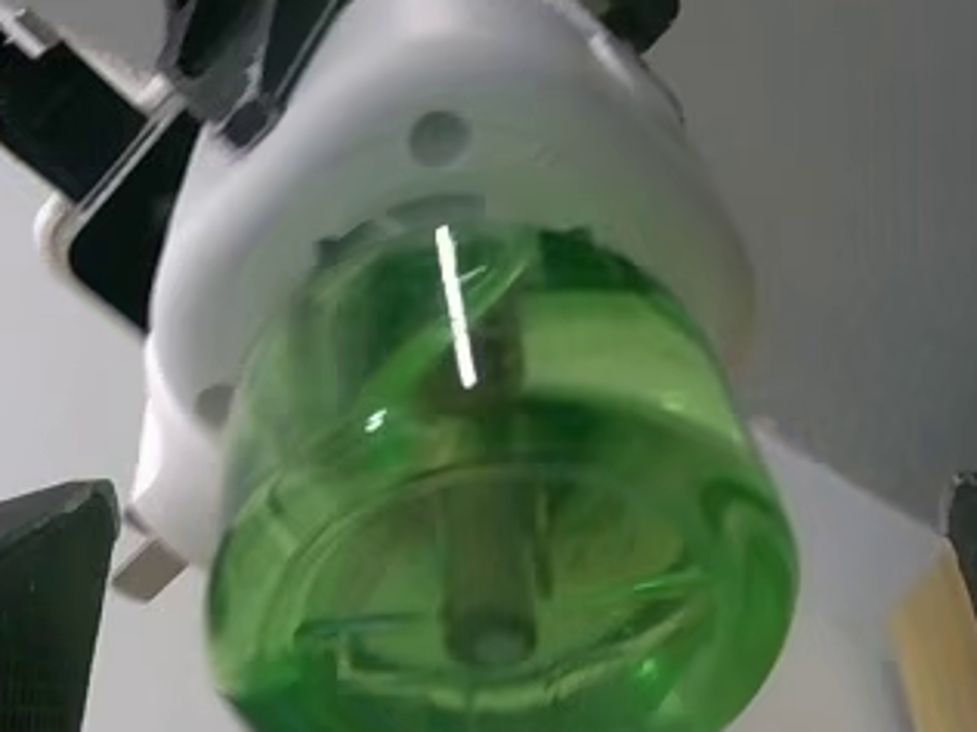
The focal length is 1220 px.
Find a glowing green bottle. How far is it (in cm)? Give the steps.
Pixel: (502, 585)
Edge pixels: (228, 489), (795, 562)
Size in pixels = sqrt((795 - 228)^2 + (562 - 489)^2) = 572 px
True size: about 4.5 cm
Depth = focal length * true size / size in pixels = 1220 * 4.5 / 572 = 9.6 cm
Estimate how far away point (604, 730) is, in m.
0.10
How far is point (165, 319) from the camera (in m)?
0.12
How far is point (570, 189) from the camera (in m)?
0.11
